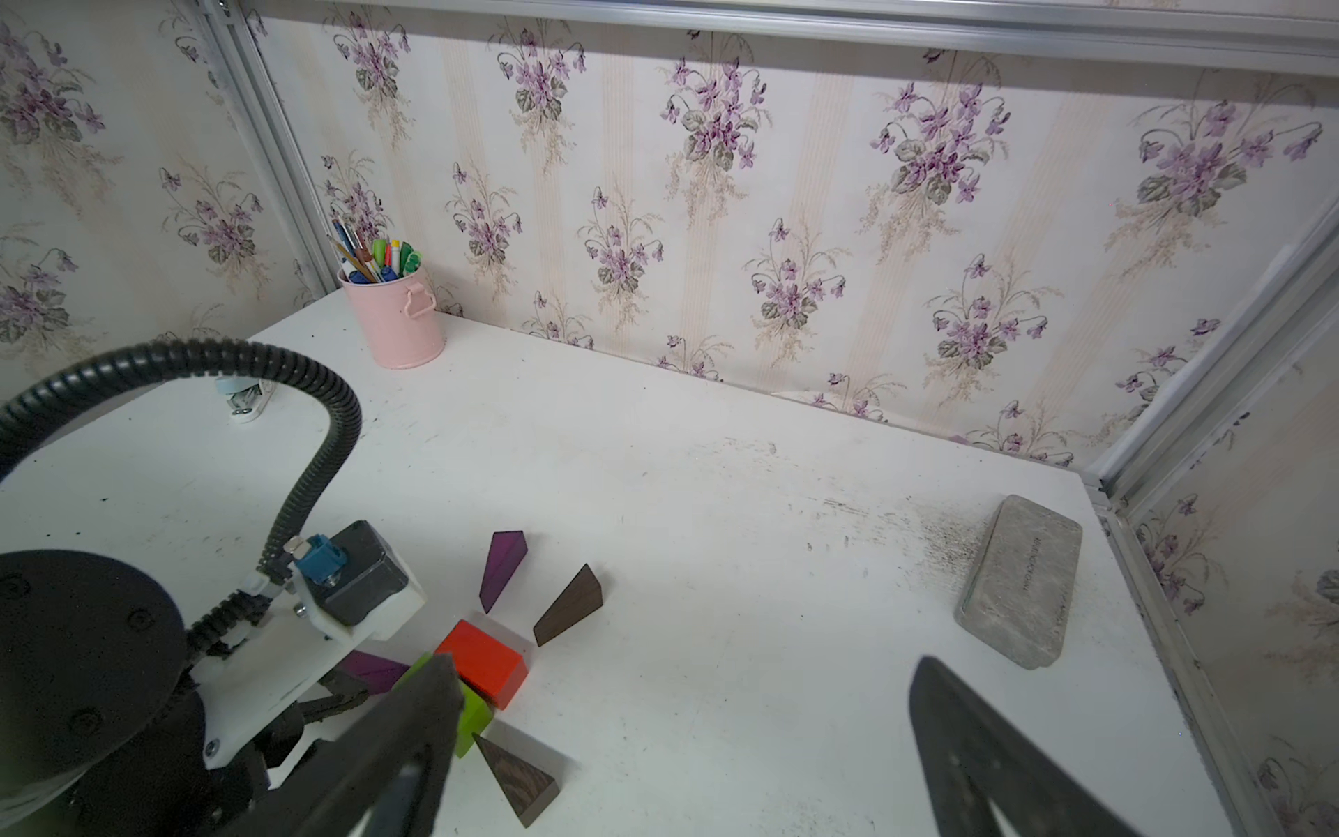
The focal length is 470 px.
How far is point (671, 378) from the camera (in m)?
0.67
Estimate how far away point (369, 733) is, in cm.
7.3
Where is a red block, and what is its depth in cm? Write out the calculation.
Pixel: (490, 667)
Edges: (448, 635), (518, 689)
Apparent size = sqrt((518 - 448)**2 + (689 - 635)**2) = 88 px
Real size ~ 6.5 cm
Depth = focal length * real size / apparent size = 470 * 6.5 / 88 = 34.7 cm
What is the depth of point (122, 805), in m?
0.16
